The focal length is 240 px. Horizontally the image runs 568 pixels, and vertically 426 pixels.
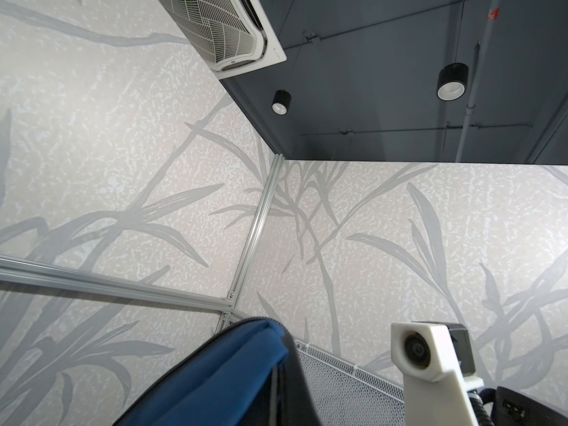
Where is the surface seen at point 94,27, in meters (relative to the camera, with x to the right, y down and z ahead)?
(-0.347, -0.316, 0.427)

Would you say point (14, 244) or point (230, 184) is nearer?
point (14, 244)

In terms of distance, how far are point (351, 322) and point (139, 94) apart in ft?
2.393

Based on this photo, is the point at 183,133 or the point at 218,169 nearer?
the point at 183,133

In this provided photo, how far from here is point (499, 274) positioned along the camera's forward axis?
55.9 centimetres

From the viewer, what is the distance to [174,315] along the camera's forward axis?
25.64 inches

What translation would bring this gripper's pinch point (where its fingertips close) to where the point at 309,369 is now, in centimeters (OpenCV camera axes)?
(7.0, 33.9, 54.4)

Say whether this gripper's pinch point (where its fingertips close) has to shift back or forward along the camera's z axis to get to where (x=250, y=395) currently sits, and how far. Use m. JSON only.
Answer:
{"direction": "back", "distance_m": 0.030}

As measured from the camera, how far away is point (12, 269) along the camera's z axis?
354 mm

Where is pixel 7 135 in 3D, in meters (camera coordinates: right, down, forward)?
(-0.425, -0.112, 0.356)

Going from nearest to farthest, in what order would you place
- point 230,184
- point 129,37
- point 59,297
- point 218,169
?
point 59,297, point 129,37, point 218,169, point 230,184

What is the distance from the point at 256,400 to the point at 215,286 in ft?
2.497

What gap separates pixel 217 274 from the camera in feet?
2.534

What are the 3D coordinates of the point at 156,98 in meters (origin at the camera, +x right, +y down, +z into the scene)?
(-0.291, -0.244, 0.538)

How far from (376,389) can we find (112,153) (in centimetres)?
74.9

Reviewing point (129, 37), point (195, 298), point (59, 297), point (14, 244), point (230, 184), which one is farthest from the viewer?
point (230, 184)

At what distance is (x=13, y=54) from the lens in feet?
1.151

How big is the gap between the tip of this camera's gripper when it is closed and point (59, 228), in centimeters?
52.1

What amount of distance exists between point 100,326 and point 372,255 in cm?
68.2

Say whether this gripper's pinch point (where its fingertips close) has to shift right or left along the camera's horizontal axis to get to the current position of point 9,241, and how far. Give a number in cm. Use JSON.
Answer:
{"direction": "left", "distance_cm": 43.6}

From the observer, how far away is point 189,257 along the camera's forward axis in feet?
2.205

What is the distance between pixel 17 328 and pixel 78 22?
1.640 feet

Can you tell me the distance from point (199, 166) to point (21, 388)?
52.7cm

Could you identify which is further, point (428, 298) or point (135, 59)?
point (428, 298)

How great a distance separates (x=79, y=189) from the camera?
44.0 cm

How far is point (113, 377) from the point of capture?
53.3 cm

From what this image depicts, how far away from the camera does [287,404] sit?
0.202 feet
